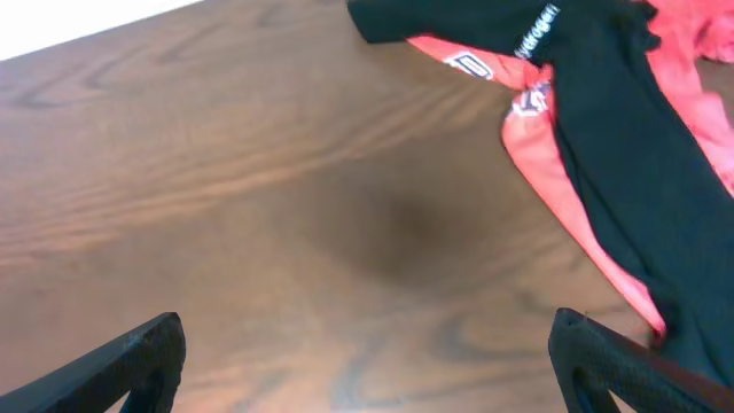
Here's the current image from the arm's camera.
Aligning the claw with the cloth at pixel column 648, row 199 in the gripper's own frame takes 0.238 meters right and 0.053 meters down.
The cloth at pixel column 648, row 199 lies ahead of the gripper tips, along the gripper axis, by 0.214 meters.
